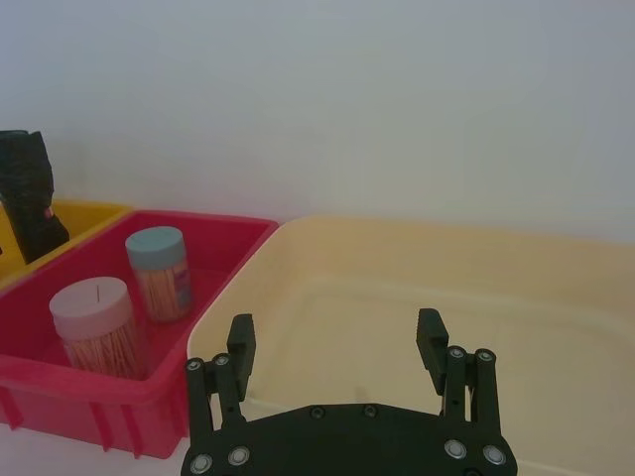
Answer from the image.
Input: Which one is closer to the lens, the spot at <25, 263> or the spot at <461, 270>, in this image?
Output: the spot at <461, 270>
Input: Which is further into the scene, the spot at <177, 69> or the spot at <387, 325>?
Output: the spot at <177, 69>
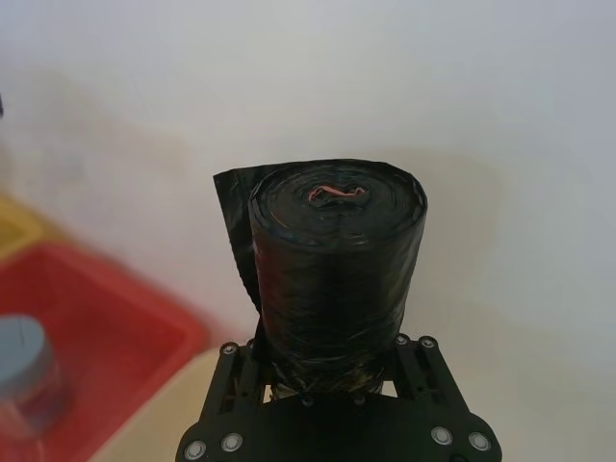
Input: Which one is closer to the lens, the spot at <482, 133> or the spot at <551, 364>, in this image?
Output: the spot at <482, 133>
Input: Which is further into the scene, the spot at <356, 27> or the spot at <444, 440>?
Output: the spot at <356, 27>
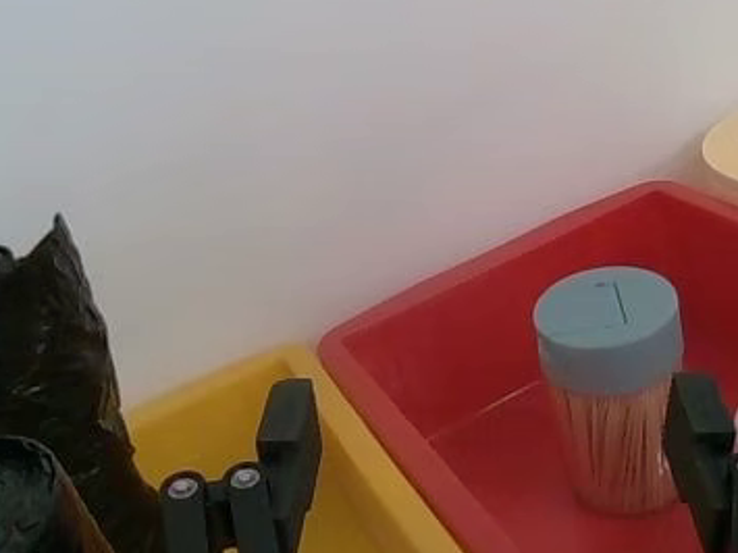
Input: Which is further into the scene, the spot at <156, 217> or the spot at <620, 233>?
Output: the spot at <620, 233>
